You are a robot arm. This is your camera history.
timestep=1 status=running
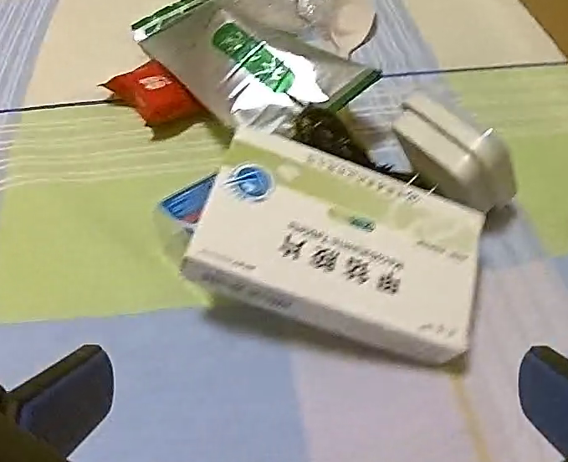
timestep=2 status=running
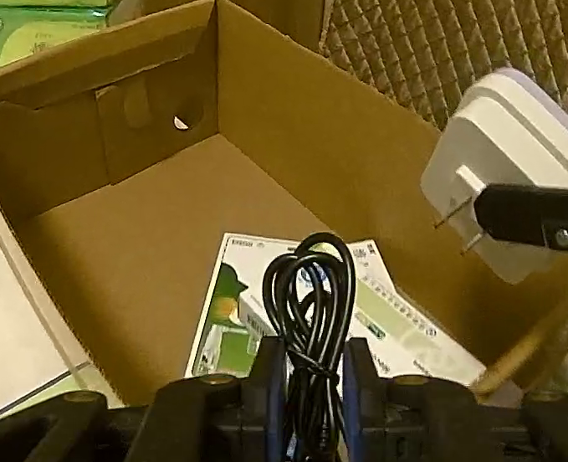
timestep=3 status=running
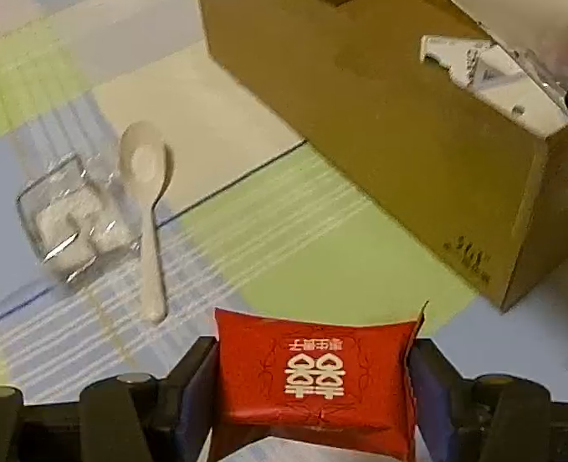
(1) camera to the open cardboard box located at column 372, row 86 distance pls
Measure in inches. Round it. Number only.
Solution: 13
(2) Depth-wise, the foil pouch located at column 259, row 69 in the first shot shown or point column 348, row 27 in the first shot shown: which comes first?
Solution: foil pouch located at column 259, row 69 in the first shot shown
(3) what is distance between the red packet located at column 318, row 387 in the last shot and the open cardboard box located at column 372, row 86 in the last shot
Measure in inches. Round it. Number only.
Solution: 9
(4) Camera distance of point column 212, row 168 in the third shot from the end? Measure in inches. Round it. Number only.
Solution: 13
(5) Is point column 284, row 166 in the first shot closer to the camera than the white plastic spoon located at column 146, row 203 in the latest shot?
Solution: Yes.
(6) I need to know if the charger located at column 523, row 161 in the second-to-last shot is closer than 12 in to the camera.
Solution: Yes.
